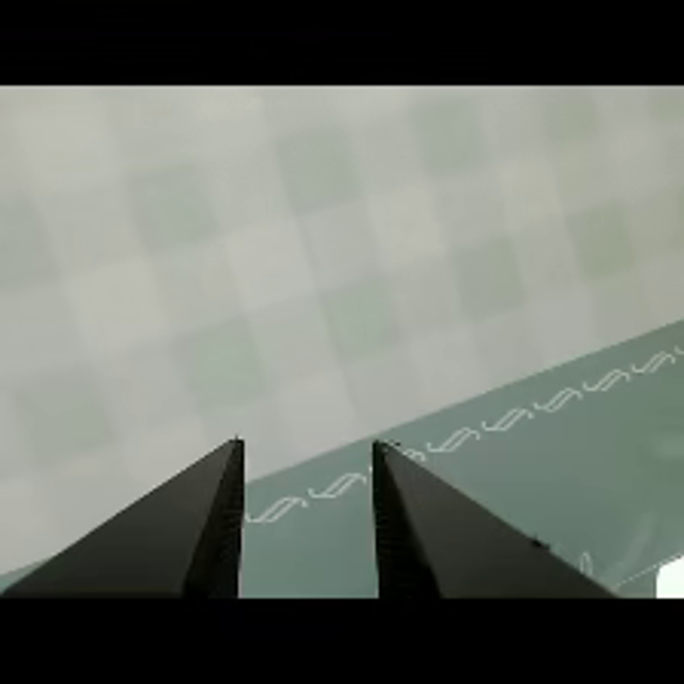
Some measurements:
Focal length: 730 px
Of point (346, 551) and point (651, 352), the camera is farther from point (651, 352).
A string stretched from point (322, 493) to point (651, 352) would measure nine inches.
Point (32, 389) and point (554, 438) differ in depth, and the closer of them is point (32, 389).
A string stretched from point (502, 444) to point (80, 364) would measure nine inches.
